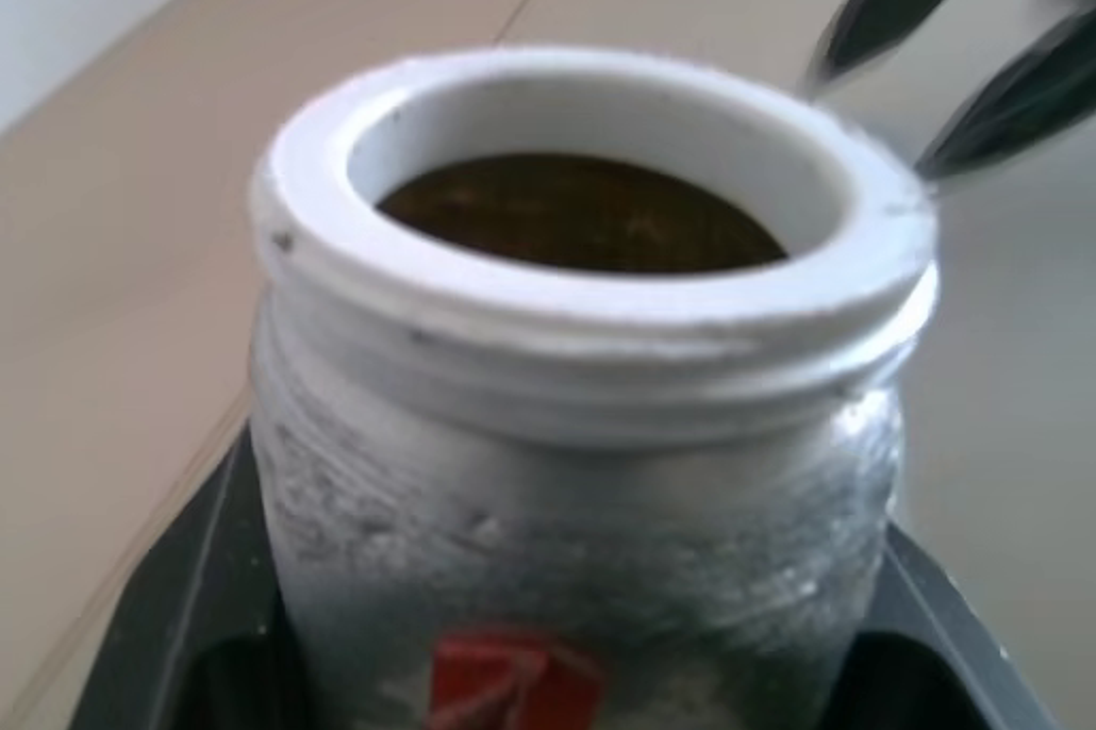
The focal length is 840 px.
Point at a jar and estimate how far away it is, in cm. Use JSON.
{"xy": [641, 471], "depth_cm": 5.1}
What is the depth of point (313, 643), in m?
0.061
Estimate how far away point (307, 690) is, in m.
0.064
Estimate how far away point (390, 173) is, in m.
0.062
